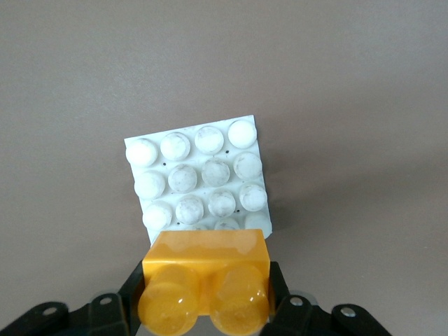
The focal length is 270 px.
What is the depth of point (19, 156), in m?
0.258
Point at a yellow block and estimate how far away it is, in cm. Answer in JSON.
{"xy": [212, 273], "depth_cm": 13.1}
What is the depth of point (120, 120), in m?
0.263
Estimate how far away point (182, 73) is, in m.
0.261
